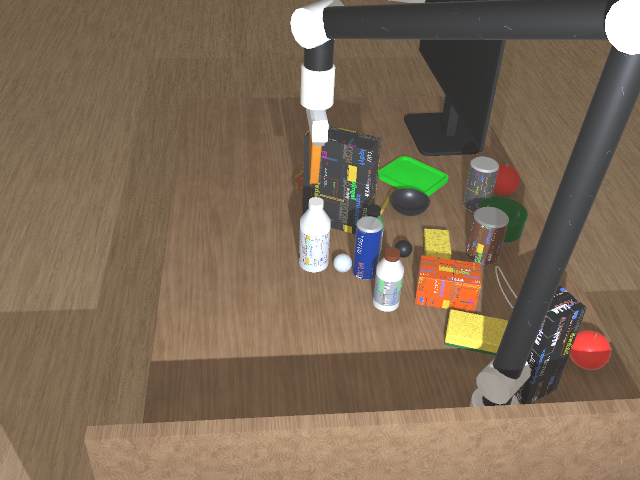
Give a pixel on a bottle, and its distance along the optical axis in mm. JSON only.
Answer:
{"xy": [388, 281], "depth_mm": 1383}

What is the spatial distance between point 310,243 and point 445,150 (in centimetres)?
61.7

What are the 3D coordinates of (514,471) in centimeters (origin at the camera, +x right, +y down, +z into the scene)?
(26.2, 31.2, 96.1)

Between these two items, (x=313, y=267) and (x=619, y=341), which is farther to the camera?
(x=619, y=341)

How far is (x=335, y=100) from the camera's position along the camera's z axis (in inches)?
83.94

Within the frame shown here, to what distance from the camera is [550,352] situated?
1187 mm

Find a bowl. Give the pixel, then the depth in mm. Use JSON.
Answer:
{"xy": [409, 201], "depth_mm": 1726}

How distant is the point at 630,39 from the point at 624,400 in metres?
0.450

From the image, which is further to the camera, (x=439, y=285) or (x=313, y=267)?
(x=313, y=267)

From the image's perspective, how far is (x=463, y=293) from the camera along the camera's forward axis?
1.412 meters

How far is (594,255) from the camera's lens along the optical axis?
2.716m

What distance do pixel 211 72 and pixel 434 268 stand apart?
2700 millimetres

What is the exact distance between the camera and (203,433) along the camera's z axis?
0.851 metres

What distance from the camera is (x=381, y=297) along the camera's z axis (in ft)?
4.638

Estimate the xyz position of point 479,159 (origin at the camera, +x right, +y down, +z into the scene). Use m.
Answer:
(0.372, -0.188, 1.668)

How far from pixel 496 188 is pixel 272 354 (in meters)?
0.742

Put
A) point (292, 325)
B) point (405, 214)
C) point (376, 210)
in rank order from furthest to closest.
1. point (405, 214)
2. point (376, 210)
3. point (292, 325)

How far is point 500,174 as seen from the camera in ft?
5.669

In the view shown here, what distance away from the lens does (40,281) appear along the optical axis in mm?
2488
